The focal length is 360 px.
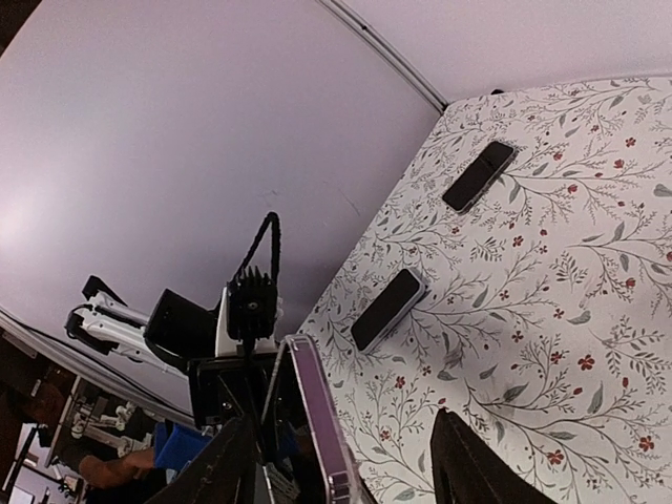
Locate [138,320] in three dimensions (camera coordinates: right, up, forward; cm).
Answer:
(-26.8, -9.4, 42.4)

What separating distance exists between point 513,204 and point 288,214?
0.484 m

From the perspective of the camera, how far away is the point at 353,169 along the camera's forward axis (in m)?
0.826

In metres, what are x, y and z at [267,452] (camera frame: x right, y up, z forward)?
(-0.044, -0.126, 0.197)

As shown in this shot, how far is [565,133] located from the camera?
0.448 meters

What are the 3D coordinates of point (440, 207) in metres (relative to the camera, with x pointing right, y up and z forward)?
(0.183, 0.077, 0.617)

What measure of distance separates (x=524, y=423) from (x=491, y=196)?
345 millimetres

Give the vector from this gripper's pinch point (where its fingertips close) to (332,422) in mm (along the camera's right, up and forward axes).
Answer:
(-3, -7, 21)

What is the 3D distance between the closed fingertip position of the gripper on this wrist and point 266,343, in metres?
0.214

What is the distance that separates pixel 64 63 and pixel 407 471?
0.948 m

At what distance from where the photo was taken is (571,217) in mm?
379

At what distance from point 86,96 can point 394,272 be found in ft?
2.356

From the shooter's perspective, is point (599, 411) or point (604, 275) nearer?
point (599, 411)

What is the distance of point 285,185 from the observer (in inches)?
30.47

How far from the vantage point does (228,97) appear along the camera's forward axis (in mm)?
686

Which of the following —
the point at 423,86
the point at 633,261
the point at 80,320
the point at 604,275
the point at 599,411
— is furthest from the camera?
the point at 423,86

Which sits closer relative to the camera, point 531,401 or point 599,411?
point 599,411

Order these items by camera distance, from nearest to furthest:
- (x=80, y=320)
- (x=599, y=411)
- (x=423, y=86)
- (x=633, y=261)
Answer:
1. (x=599, y=411)
2. (x=633, y=261)
3. (x=80, y=320)
4. (x=423, y=86)

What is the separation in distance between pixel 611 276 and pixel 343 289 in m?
0.507

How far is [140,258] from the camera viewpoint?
68.5cm

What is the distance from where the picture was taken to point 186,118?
663 mm

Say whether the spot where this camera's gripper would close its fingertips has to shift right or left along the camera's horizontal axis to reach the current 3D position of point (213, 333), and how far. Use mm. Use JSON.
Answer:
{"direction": "left", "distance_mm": 123}

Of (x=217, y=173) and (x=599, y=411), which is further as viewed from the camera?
(x=217, y=173)

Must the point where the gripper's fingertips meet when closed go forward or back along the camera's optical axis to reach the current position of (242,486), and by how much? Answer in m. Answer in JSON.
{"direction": "back", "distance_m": 0.017}

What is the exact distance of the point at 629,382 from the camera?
0.762 ft

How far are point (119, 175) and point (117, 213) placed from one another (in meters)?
0.079

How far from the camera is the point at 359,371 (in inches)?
21.55
